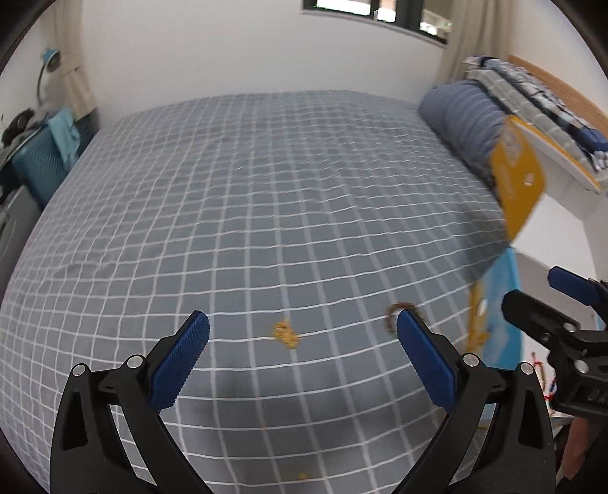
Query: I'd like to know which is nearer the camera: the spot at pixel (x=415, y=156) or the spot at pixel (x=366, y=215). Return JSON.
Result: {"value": "spot at pixel (x=366, y=215)"}
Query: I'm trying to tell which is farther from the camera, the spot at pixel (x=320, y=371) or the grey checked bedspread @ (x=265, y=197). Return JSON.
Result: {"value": "grey checked bedspread @ (x=265, y=197)"}
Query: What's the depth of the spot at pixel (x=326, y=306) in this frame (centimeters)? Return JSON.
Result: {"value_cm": 29.9}
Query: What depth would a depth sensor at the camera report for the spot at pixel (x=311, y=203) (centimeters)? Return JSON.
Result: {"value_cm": 44.3}
